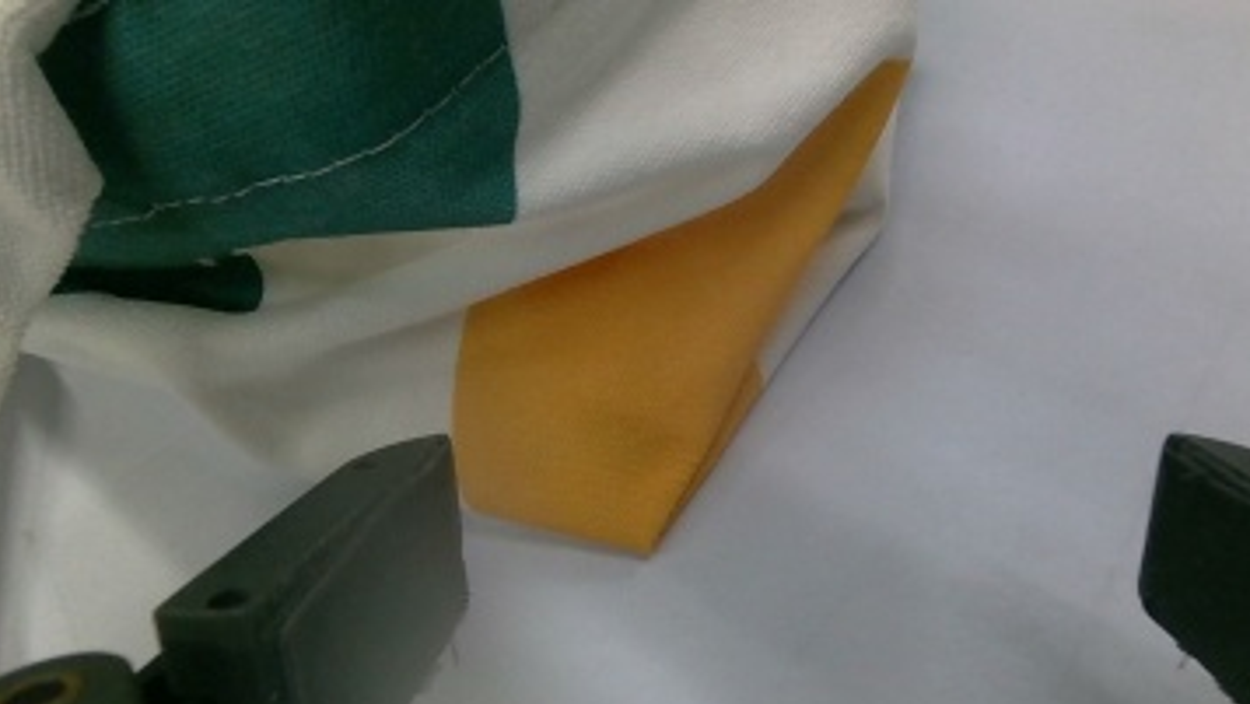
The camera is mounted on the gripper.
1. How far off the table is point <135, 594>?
0 millimeters.
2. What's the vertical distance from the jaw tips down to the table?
33 millimeters.
